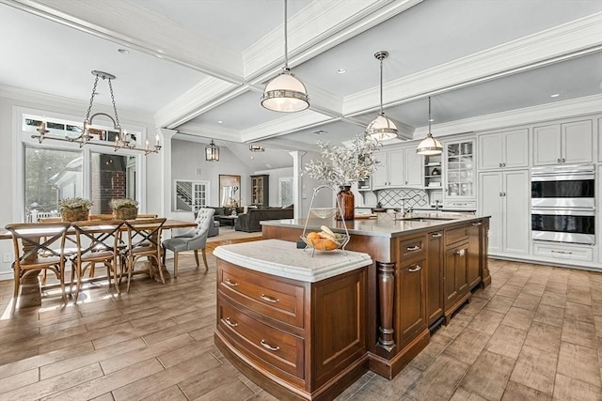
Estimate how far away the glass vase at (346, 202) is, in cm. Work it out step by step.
Edges: (345, 185), (345, 220)
Actual span: about 32.2 cm
Span in pixels = 220 - 185 = 35 px
Focal length: about 290 px
Depth = focal length * actual span / span in pixels = 290 * 32.2 / 35 = 266.8 cm
